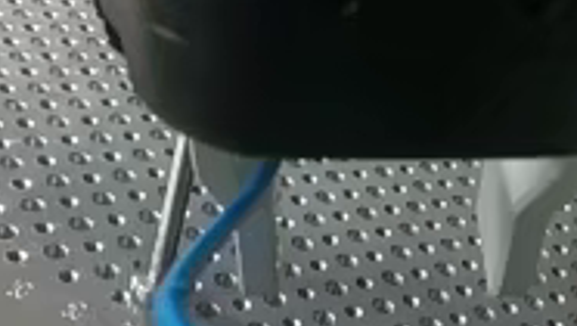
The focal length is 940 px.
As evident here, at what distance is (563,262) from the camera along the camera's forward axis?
16.73 inches

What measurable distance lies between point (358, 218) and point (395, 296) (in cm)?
5.1

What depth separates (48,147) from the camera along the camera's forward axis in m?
0.402

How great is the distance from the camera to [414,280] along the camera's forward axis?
385 mm

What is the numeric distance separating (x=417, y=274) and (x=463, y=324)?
3.4 centimetres

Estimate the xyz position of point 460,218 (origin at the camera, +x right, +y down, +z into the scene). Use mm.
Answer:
(80, 26, 436)

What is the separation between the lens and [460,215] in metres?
0.438

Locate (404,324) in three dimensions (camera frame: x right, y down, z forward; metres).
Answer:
(0.045, 0.062, 0.360)

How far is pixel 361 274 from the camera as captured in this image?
0.380 metres

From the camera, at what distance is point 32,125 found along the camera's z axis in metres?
0.413

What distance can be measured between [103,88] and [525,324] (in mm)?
224

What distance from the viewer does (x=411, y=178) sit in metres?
0.455

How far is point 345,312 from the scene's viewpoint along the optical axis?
362 millimetres

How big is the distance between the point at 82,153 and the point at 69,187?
2.6 centimetres

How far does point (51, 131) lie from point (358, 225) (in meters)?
0.139

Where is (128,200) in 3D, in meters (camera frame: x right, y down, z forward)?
(-0.065, 0.015, 0.384)

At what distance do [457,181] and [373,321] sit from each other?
12.9 cm

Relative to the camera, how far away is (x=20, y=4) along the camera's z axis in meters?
0.502
